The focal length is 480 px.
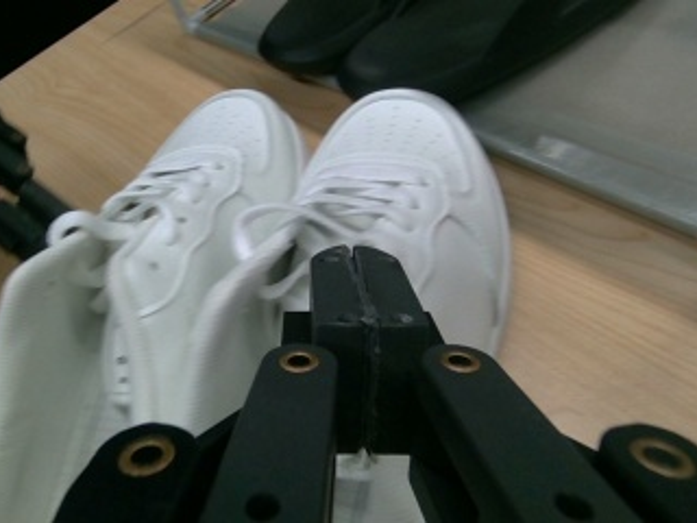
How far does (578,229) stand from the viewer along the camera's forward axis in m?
0.246

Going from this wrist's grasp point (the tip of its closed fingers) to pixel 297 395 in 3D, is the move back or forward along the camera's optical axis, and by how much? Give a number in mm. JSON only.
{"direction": "back", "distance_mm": 49}

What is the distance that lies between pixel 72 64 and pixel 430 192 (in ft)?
1.501

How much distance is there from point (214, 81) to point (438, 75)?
7.97 inches

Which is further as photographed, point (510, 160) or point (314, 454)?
point (510, 160)

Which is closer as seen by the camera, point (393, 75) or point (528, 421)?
point (528, 421)

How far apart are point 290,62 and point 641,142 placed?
0.221m

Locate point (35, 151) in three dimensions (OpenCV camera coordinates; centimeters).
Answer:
(-27.0, -9.5, 38.8)

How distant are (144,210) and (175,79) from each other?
0.259 metres

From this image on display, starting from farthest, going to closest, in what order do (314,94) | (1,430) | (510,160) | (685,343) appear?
1. (314,94)
2. (510,160)
3. (685,343)
4. (1,430)

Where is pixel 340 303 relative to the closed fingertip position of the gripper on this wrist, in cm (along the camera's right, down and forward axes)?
(-0.2, 0.1, -2.7)

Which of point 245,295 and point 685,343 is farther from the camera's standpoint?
point 685,343

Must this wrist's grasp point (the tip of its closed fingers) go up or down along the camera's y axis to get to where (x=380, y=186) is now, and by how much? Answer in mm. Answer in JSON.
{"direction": "up", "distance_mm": 36}

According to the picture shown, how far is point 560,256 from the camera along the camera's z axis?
239 mm

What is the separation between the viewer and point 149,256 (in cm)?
16.6

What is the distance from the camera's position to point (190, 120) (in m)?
0.267

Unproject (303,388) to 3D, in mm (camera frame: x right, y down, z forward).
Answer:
(-6, 18, 66)

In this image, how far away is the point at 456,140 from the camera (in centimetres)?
21.7

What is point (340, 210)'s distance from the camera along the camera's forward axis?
17.4 cm

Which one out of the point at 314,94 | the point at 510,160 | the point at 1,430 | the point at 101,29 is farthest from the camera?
the point at 101,29

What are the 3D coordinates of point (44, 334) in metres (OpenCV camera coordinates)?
(-0.117, 0.028, 0.174)

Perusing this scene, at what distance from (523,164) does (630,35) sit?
5.00 inches

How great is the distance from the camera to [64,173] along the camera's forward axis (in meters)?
0.362

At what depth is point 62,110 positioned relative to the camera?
41.8 centimetres

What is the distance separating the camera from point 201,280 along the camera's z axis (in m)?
0.167

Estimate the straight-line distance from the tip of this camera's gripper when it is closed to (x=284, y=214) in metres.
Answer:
0.063

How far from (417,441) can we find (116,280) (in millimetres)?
120
